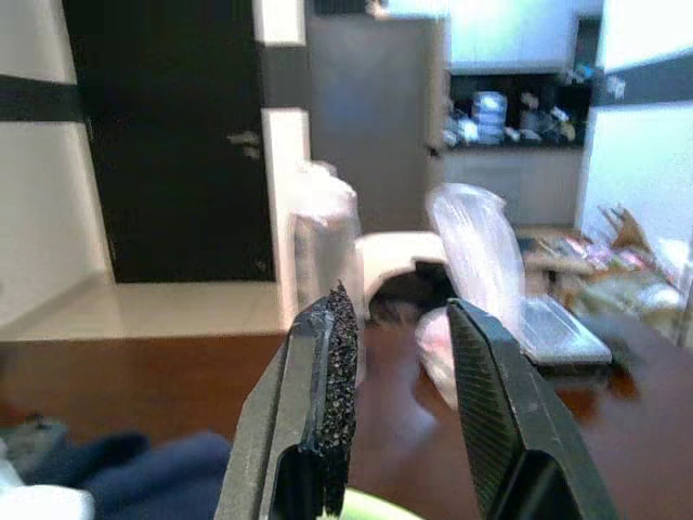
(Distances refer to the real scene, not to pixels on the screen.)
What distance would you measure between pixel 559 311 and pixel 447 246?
18.3 cm

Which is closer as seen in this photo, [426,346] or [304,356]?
[304,356]

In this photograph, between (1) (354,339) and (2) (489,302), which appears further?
(2) (489,302)

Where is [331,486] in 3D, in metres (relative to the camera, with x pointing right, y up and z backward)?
(-0.003, -0.041, -0.078)

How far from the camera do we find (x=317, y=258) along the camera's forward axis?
0.47 m

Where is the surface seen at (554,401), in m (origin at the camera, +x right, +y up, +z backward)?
(0.035, -0.025, -0.076)

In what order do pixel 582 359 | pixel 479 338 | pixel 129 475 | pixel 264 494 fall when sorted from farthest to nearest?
pixel 582 359
pixel 129 475
pixel 479 338
pixel 264 494

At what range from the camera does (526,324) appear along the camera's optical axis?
0.55m

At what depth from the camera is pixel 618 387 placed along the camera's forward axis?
1.633 feet

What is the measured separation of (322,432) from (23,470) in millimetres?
413

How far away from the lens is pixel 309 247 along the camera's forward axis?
47.0cm

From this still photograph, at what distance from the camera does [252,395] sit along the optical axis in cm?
7.7

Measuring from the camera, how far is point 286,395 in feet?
0.24

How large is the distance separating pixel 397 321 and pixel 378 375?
36.3 cm

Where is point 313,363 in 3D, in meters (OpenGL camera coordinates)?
(-0.006, -0.019, -0.080)

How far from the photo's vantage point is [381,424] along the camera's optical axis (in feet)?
1.47

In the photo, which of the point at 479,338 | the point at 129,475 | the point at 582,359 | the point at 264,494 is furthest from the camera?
the point at 582,359

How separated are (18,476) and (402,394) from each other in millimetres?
355

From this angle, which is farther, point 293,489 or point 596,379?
point 596,379

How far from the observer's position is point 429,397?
0.49 meters

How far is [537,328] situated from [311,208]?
1.025 feet

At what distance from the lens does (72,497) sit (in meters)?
0.21

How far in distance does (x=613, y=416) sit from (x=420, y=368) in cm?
20.7
